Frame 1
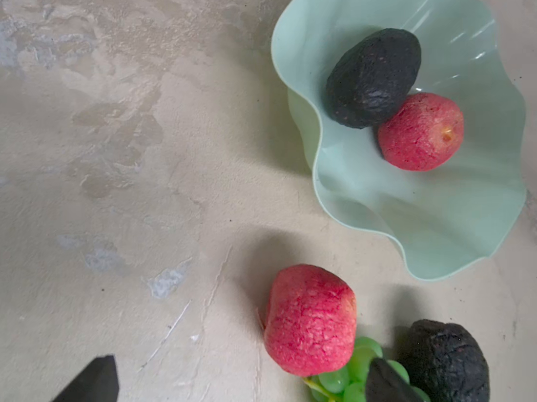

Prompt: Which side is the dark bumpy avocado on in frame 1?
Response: right

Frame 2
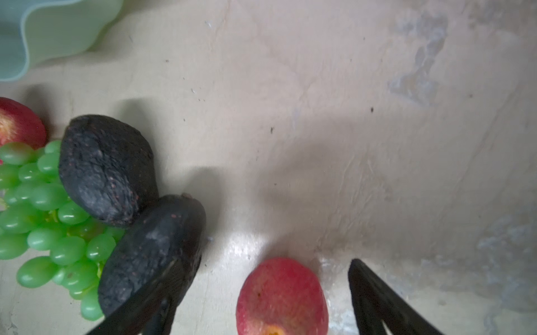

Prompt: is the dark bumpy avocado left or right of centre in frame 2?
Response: left

